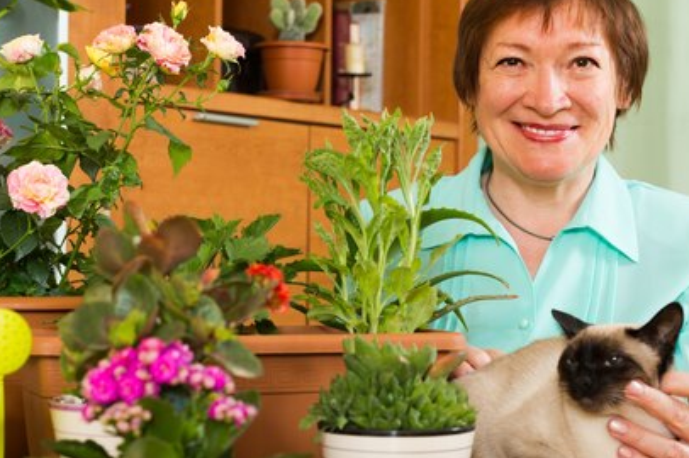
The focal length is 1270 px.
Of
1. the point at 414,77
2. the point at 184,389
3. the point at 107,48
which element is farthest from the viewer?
the point at 414,77

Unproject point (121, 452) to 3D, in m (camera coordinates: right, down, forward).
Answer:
(-0.14, 0.14, 0.80)

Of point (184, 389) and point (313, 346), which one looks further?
point (313, 346)

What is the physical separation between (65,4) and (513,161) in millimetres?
1040

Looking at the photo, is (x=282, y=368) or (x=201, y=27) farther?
(x=201, y=27)

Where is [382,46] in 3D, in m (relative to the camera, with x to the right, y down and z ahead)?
(0.11, -0.51, 3.56)

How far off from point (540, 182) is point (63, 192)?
735 millimetres

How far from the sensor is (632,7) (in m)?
1.82

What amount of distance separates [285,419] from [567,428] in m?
0.25

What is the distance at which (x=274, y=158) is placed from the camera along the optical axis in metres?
3.06

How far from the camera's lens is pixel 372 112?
3.43 metres

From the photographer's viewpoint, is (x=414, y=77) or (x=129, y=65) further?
(x=414, y=77)

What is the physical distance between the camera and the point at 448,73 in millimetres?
3522

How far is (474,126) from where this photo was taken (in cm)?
203

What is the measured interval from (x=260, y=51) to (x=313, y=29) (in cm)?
16

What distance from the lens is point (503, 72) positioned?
6.06 feet

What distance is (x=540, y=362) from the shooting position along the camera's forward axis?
3.88ft

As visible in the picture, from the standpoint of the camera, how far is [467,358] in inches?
50.9

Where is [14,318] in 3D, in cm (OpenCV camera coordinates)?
(-26, 7, 98)

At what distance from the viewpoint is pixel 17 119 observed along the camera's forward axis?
92.7 inches

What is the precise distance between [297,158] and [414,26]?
676 mm

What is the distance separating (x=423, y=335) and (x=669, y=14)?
2.36 metres

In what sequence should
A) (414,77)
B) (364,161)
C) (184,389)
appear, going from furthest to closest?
(414,77)
(364,161)
(184,389)
